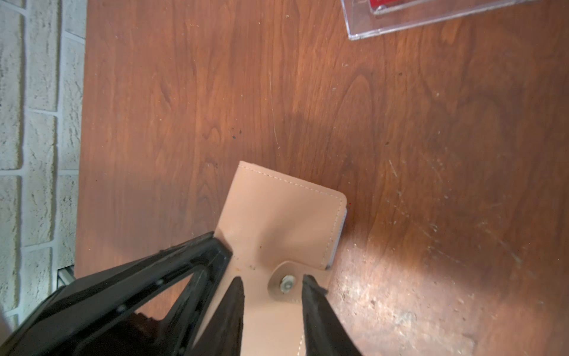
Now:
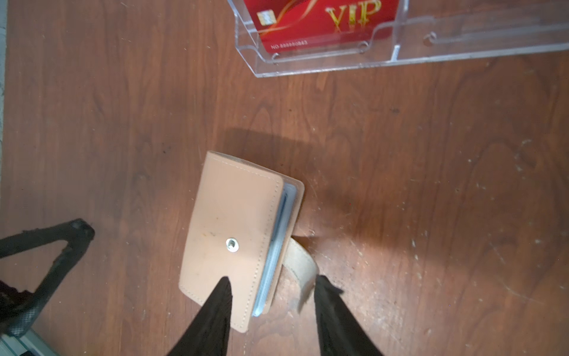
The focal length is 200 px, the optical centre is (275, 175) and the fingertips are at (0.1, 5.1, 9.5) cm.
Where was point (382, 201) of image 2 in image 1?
[560, 187]
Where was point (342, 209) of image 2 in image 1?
[486, 198]
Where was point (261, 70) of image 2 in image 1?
[357, 30]
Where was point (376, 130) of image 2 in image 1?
[549, 85]
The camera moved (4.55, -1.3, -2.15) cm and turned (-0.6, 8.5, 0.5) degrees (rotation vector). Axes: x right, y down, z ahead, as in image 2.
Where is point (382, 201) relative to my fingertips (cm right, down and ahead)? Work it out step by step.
Match in image 1: (560, 187)
Lens distortion: small
Without the rotation = (560, 187) rotated by (0.6, -8.5, -0.5) degrees = (485, 181)
Shift in x = 485 - 382 = 103 px
Pixels from centre = 485 - 275 = 210 px
Depth = (focal length × move right - pixels from centre × move ahead) / shift = (200 × 4.55 - 210 × (-2.15)) / 103 = (910 - (-451.5)) / 103 = 1361.5 / 103 = 13.2 cm
Right of the camera = (x - centre x) × depth / focal length = (382 - 275) × 13.2 / 200 = 7.1 cm
Down from the camera = (y - centre y) × depth / focal length = (201 - 175) × 13.2 / 200 = 1.7 cm
From the fingertips = (right, down, depth) - fingertips = (7.1, 1.7, 13.2) - (0.1, 5.1, 9.5) = (7.0, -3.4, 3.7) cm
Is that point where the fingertips would close? no
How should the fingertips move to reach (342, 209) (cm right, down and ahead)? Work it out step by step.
Match in image 1: (486, 198)
Lens distortion: small
Without the rotation = (486, 198) rotated by (0.6, -8.5, -0.5) degrees = (431, 192)
Shift in x = 431 - 342 = 89 px
Pixels from centre = 431 - 275 = 156 px
Depth = (focal length × move right - pixels from centre × move ahead) / shift = (200 × 4.55 - 156 × (-2.15)) / 89 = (910 - (-335.4)) / 89 = 1245.4 / 89 = 14.0 cm
Right of the camera ≈ 4.7 cm
Down from the camera ≈ 2.2 cm
From the fingertips = (right, down, depth) - fingertips = (4.7, 2.2, 14.0) - (0.1, 5.1, 9.5) = (4.6, -2.9, 4.5) cm
Is that point where the fingertips would close? no
